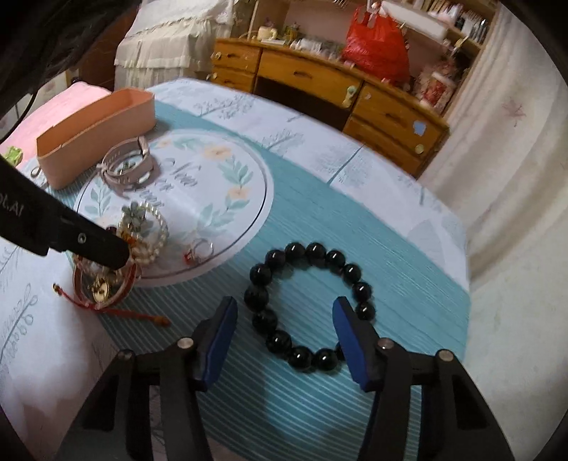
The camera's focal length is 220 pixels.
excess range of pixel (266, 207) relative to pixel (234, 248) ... 1 inch
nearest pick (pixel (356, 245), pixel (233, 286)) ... pixel (233, 286)
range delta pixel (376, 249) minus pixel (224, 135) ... -2 inches
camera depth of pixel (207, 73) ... 37 inches
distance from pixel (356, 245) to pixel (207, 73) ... 54 inches
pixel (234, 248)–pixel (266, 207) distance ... 2 inches
